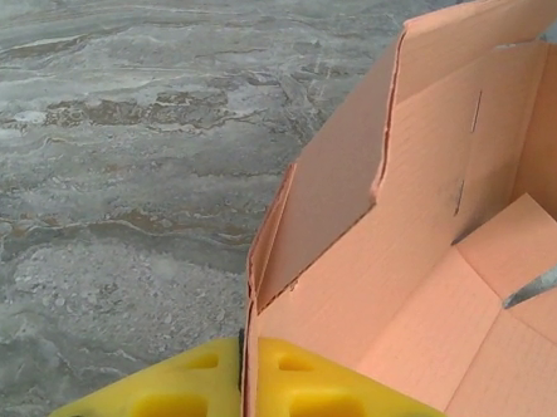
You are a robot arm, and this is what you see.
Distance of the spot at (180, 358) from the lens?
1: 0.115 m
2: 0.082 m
2: 0.082 m
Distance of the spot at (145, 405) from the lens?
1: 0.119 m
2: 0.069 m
2: 0.069 m
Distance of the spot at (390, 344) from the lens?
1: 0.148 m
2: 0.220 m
2: 0.220 m
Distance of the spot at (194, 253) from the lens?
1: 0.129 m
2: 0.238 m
2: 0.238 m
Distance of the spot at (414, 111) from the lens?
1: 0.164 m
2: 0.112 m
1: 0.164 m
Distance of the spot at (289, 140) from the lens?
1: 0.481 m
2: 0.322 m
2: 0.322 m
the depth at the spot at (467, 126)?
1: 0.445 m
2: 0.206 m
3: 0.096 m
2: 0.206 m
